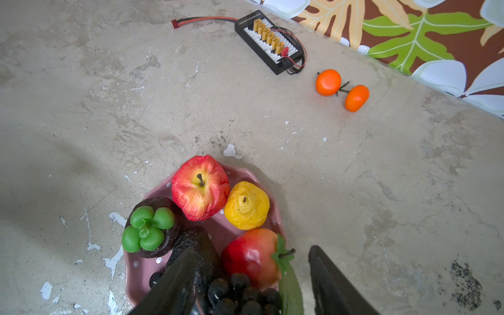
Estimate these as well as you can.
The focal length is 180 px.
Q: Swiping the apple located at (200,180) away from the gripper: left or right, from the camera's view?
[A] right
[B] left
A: [B]
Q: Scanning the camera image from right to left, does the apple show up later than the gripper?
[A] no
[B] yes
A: [B]
